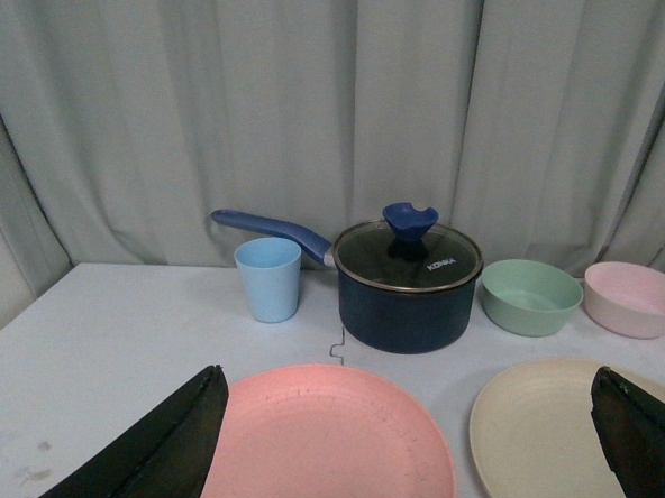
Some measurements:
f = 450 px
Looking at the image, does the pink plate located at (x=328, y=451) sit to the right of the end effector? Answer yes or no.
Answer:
no
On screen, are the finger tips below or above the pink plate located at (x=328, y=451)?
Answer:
above
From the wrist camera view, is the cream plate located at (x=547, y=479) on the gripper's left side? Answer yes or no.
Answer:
no
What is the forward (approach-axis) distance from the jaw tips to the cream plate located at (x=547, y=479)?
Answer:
~0.154 meters
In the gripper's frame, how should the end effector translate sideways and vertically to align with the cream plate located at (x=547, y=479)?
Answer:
right 0.146 meters and down 0.257 meters
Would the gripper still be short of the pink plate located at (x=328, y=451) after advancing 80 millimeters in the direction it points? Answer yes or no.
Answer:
yes
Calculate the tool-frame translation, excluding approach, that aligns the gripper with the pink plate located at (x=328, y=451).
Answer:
left 0.035 meters and down 0.257 meters
